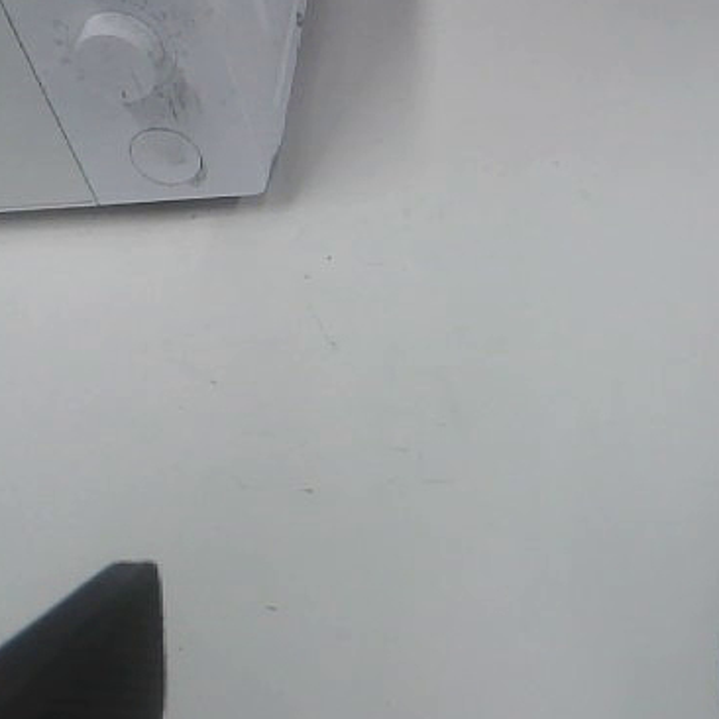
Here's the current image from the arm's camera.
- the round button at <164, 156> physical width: 0.035 m
